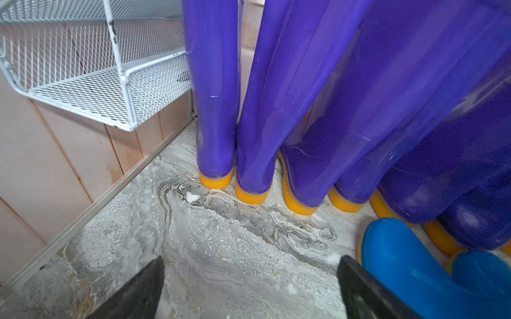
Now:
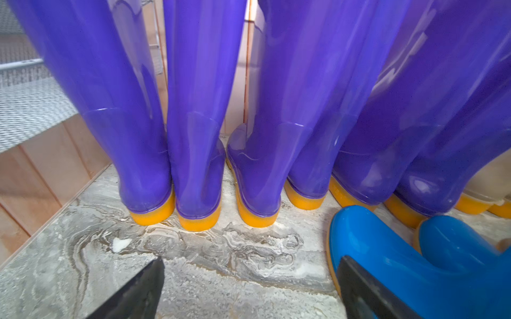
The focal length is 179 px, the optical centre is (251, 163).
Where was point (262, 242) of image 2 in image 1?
[301, 227]
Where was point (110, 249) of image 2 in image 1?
[185, 199]
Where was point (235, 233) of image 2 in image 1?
[278, 213]
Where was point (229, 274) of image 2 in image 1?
[272, 243]
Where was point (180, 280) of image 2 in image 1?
[234, 236]
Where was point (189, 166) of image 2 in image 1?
[260, 150]
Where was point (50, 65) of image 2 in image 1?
[192, 58]
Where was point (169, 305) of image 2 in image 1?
[227, 251]
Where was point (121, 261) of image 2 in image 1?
[193, 210]
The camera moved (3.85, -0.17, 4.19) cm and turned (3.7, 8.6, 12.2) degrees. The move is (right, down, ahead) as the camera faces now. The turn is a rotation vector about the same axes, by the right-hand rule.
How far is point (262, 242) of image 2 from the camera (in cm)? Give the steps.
Same point in image 1: (301, 227)
Lens distortion: small
With the camera's turn undone = (301, 227) rotated by (-3.7, -8.6, -12.2) degrees = (287, 229)
Disparity in x = 287 − 262 = 25 px
Pixels from centre = 287 − 251 = 36 px
Depth = (focal length × move right − pixels from centre × move ahead) / disparity = (179 × 3.85 − 36 × 4.19) / 25 = (689.15 − 150.84) / 25 = 538.31 / 25 = 21.5 cm
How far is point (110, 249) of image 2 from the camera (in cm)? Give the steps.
Same point in image 1: (185, 199)
Lens distortion: small, but non-square pixels can throw off triangulation
Depth ≈ 20.4 cm
